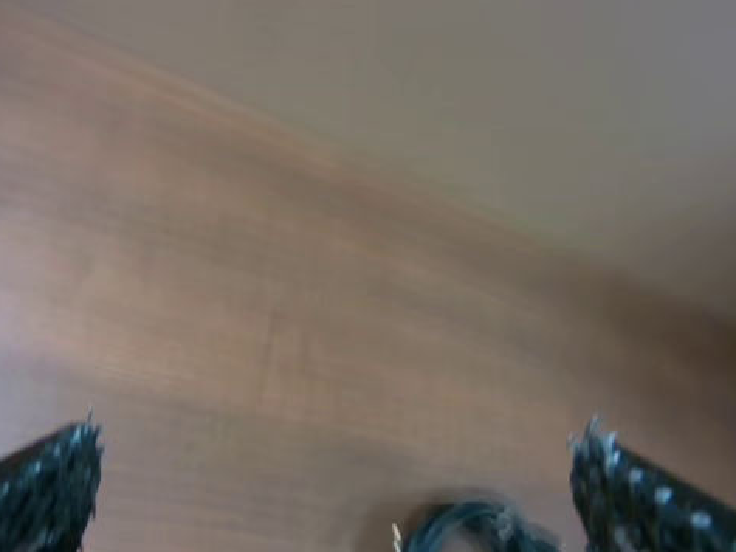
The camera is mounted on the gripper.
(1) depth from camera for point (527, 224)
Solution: 0.773 m.
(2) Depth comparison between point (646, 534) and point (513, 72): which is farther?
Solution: Point (513, 72).
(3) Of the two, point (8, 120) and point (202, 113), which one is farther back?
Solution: Point (202, 113).
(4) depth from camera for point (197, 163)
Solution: 0.520 m.
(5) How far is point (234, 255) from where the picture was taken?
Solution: 0.475 m.
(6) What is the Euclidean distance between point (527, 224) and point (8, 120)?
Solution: 0.663 m.
